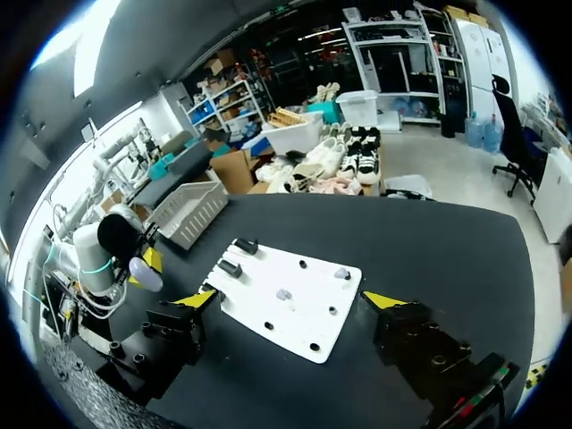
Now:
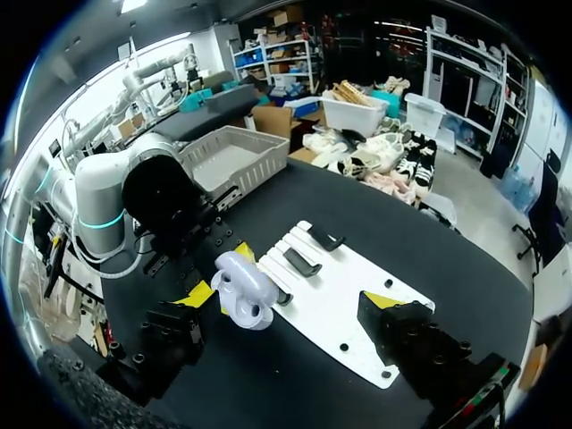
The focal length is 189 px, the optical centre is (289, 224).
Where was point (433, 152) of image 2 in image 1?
[375, 138]
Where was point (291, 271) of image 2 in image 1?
[227, 276]
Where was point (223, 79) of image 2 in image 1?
[184, 139]
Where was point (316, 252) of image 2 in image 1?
[243, 257]
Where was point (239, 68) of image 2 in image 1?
[195, 124]
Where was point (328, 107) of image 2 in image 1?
[271, 138]
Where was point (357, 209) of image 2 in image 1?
[279, 215]
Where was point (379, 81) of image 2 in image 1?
[312, 95]
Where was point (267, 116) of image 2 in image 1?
[225, 164]
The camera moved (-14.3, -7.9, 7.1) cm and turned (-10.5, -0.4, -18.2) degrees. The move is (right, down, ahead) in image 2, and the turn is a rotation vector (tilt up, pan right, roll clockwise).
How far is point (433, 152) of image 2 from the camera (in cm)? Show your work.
Same point in image 1: (375, 138)
Lens distortion: too large to triangulate
Depth by eye: about 79.8 cm
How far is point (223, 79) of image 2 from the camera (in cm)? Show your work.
Same point in image 1: (184, 139)
Lens distortion: too large to triangulate
Depth by eye: about 257.7 cm
